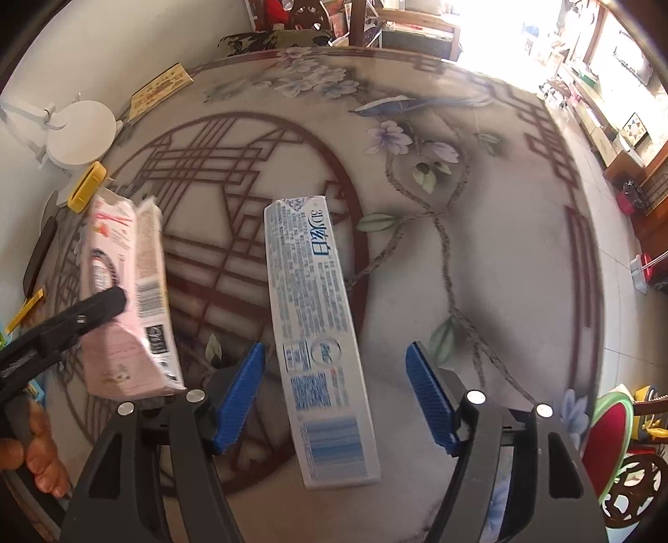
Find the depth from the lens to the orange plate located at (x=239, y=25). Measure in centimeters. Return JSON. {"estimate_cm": null}
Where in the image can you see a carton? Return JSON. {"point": [125, 267]}
